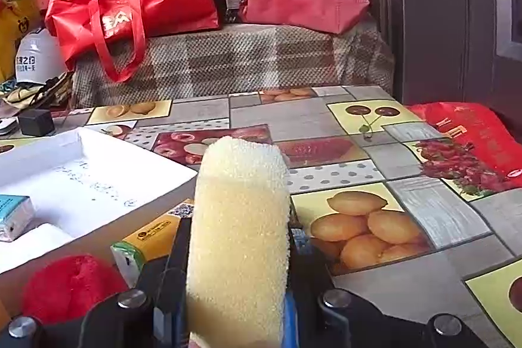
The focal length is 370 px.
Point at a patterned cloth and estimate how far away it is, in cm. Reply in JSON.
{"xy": [232, 58], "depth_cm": 78.1}
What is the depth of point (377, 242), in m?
0.264
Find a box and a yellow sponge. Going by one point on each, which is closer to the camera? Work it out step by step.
Box: pixel (0, 218), depth ≈ 27.3 cm
Yellow sponge: pixel (236, 280), depth ≈ 8.4 cm
Depths: 8.4 < 27.3
Closer: yellow sponge
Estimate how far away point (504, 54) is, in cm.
58.0
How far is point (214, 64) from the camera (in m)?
0.790
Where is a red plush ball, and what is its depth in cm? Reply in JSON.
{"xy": [67, 288], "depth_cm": 16.2}
